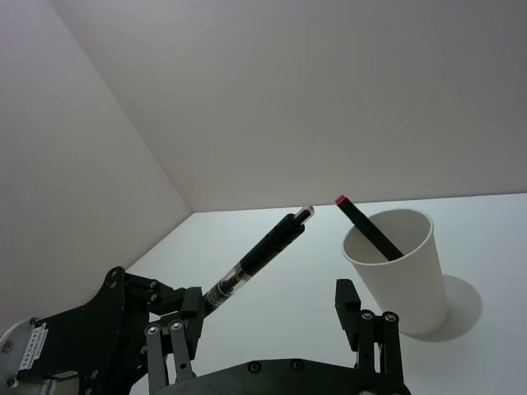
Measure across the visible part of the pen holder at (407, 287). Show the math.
Actual size ~ 7.2 cm
Edge pixels: (362, 280), (439, 266)
Size in the image = sqrt((439 - 362)**2 + (280 - 266)**2) = 78 px
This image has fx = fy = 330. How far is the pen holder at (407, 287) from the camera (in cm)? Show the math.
Depth = focal length * actual size / size in the image = 330 * 7.2 / 78 = 30.5 cm
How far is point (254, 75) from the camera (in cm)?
57.4
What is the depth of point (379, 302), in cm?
33.4
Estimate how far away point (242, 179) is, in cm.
78.5
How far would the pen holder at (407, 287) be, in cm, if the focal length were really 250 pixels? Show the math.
Depth = focal length * actual size / size in the image = 250 * 7.2 / 78 = 23.1 cm
